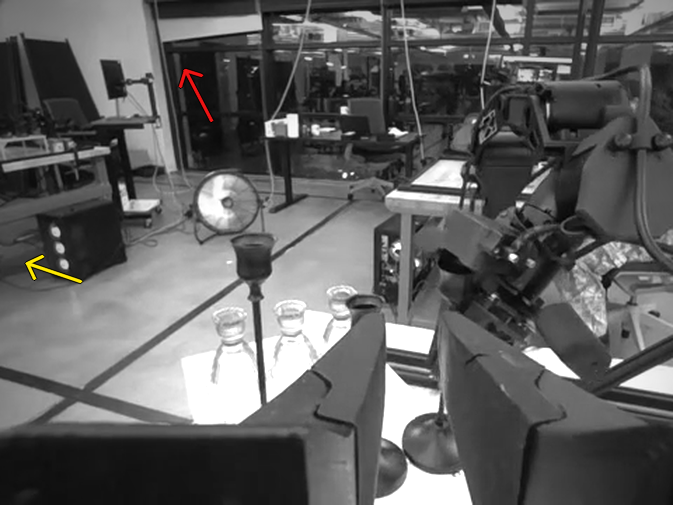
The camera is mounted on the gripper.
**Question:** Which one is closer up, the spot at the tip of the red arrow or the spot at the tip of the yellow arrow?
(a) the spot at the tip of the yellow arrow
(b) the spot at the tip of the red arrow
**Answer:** a

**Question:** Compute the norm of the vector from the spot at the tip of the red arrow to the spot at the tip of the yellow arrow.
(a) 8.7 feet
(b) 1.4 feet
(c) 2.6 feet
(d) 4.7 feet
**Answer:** a

